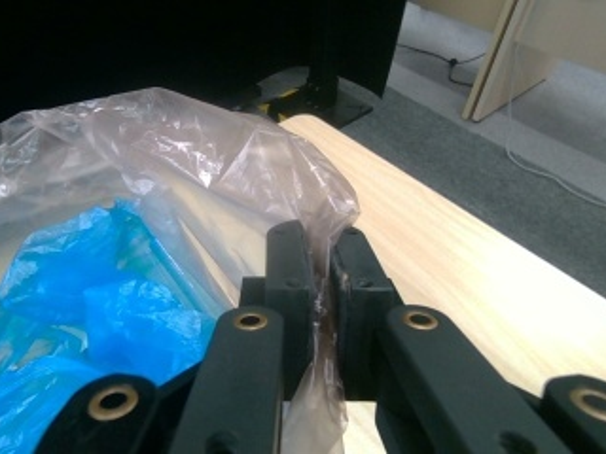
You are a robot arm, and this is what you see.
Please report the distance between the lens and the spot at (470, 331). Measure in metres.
About 0.352 m from the camera.
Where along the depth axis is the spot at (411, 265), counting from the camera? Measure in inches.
Around 15.5 in.
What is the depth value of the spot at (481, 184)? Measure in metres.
Roughly 1.432 m from the viewpoint.
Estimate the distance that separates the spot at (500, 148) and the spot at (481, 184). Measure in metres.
About 0.235 m, straight-line.
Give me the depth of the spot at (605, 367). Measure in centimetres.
Maybe 33.7 cm.
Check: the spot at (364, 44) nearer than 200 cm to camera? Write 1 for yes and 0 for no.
1
